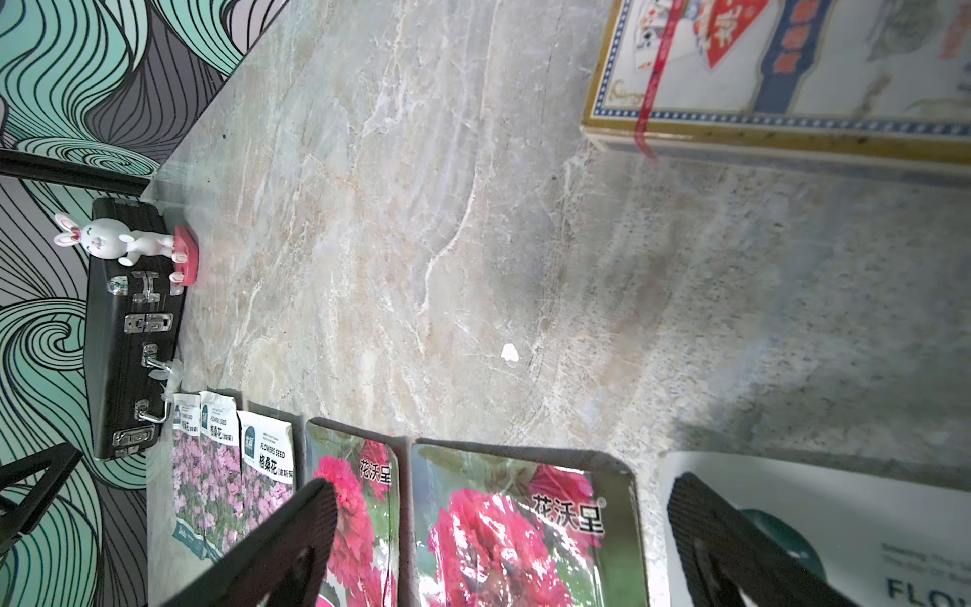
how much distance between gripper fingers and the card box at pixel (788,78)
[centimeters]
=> 12.3 cm
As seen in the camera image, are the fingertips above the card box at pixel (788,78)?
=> no
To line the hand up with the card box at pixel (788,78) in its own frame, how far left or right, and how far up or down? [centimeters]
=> right 7.0 cm and up 9.6 cm
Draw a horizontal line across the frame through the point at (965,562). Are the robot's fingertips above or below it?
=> above
